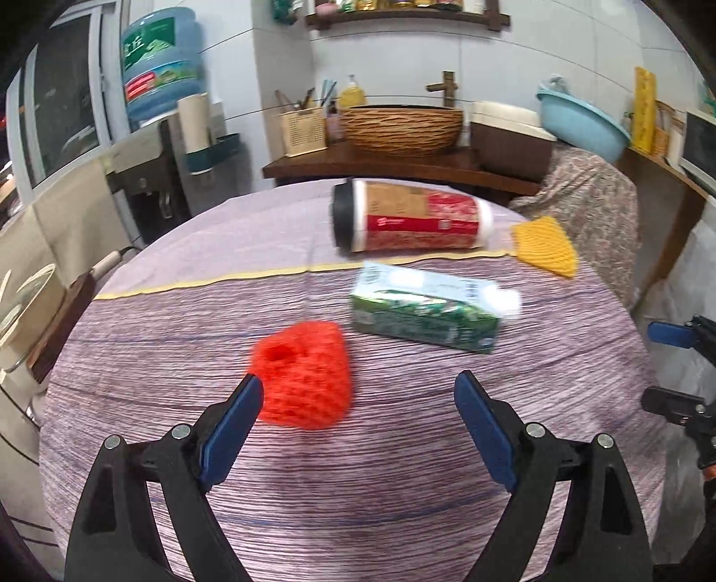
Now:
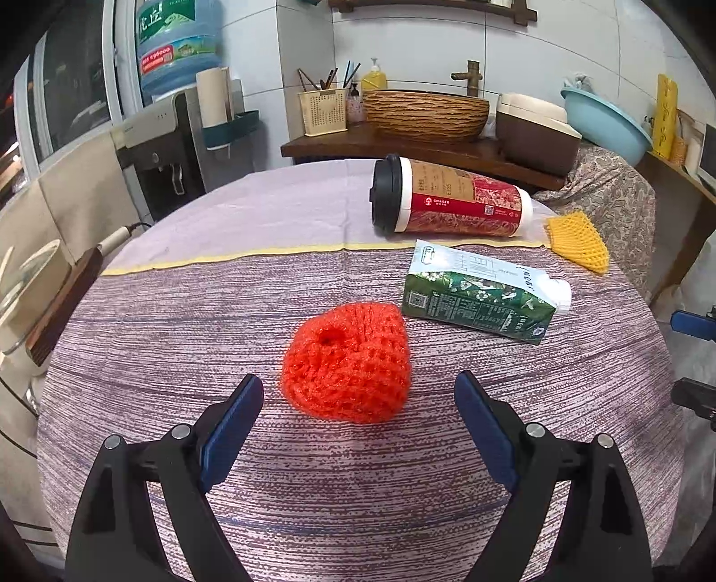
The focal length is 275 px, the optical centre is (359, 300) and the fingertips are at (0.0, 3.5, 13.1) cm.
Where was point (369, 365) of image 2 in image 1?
[308, 377]
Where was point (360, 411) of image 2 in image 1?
[302, 417]
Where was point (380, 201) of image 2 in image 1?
[339, 224]
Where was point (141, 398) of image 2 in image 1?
[130, 409]
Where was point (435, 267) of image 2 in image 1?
[377, 286]
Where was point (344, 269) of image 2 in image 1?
[306, 290]
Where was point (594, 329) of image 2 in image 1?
[557, 335]
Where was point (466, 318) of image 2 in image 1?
[411, 333]
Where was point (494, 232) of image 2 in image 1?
[454, 245]
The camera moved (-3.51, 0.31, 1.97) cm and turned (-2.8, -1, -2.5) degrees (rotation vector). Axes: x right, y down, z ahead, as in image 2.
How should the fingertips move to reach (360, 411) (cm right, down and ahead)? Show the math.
Match in image 1: (302, 417)
Lens distortion: too large to triangulate
Depth ≈ 13.8 cm
Right of the camera ≈ 0.1 cm
Down from the camera ≈ 5.9 cm
From the fingertips = (right, down, depth) − fingertips = (0.1, 5.9, 13.8) − (0.0, 3.5, 13.1) = (0.1, 2.4, 0.7) cm
Would closing now pinch that exact spot? no
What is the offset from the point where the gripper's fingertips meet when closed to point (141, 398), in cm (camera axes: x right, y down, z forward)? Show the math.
Match in image 1: (130, 409)
Lens distortion: too large to triangulate
Depth ≈ 16.0 cm
Right of the camera ≈ -17.7 cm
Down from the camera ≈ 8.0 cm
From the fingertips = (right, down, depth) − fingertips = (-17.7, 8.0, 16.0) − (0.0, 3.5, 13.1) = (-17.7, 4.5, 2.9) cm
Would closing now pinch that exact spot? no
